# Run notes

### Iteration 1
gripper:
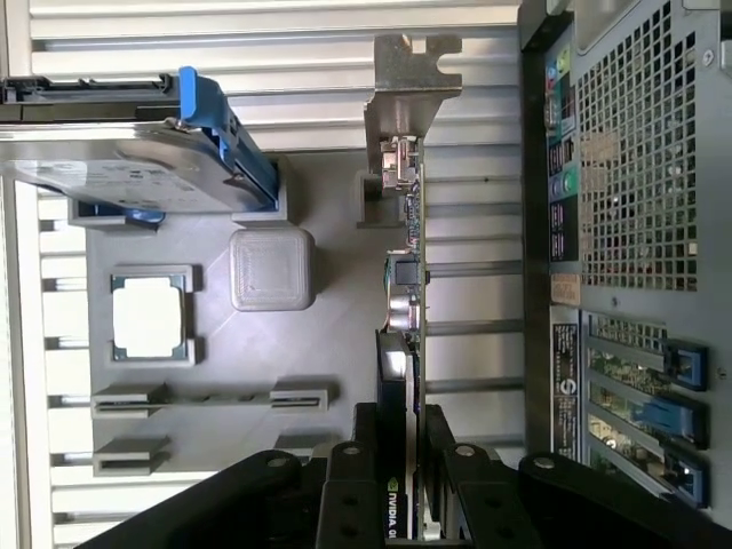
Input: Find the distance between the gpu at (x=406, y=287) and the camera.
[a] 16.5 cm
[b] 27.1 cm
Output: [a] 16.5 cm
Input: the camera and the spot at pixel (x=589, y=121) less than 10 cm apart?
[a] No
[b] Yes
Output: [a] No

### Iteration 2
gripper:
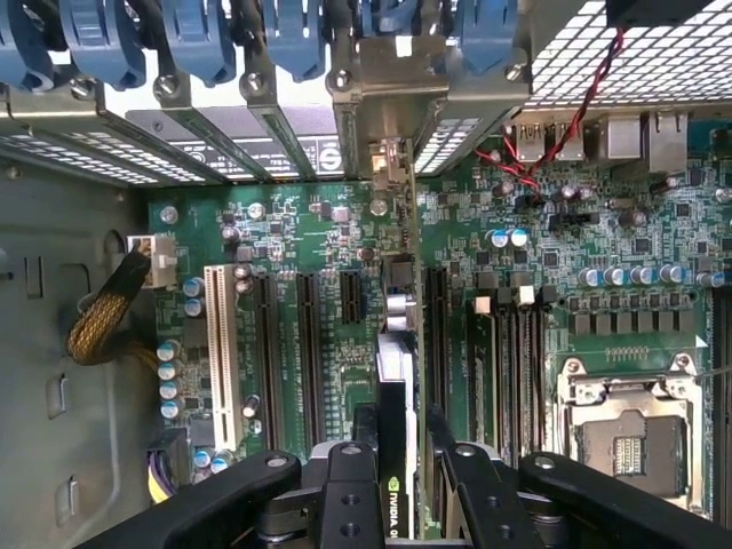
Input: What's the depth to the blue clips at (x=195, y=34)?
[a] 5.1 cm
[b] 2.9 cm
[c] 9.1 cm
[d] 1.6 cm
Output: [c] 9.1 cm
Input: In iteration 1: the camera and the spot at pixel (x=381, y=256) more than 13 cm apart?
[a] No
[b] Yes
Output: [b] Yes
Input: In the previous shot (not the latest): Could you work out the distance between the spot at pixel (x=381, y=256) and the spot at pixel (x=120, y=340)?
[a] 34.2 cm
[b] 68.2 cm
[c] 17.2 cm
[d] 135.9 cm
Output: [c] 17.2 cm
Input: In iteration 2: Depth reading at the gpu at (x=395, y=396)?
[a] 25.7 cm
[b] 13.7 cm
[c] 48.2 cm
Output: [b] 13.7 cm
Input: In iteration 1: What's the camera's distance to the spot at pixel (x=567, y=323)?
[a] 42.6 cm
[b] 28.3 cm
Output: [b] 28.3 cm
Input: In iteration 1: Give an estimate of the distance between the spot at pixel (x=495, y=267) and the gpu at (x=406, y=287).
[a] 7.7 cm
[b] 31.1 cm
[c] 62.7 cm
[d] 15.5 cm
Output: [d] 15.5 cm
